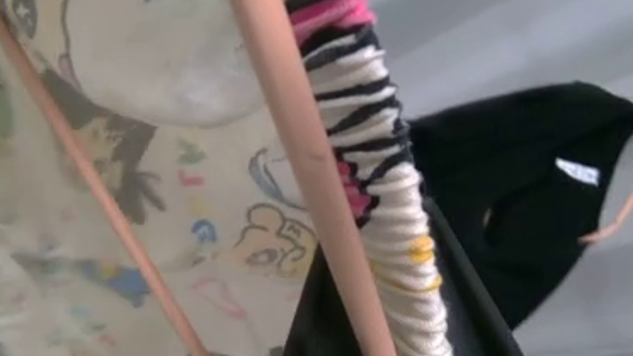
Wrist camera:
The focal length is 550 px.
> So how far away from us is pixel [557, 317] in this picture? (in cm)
Around 100.8 cm.
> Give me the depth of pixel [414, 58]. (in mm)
Around 1278 mm.
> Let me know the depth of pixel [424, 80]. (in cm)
Around 125.9 cm.
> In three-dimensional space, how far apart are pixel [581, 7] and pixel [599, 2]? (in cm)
Around 3.4 cm.
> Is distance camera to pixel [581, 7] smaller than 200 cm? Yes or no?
Yes.
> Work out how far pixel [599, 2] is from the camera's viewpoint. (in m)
Around 0.995 m.
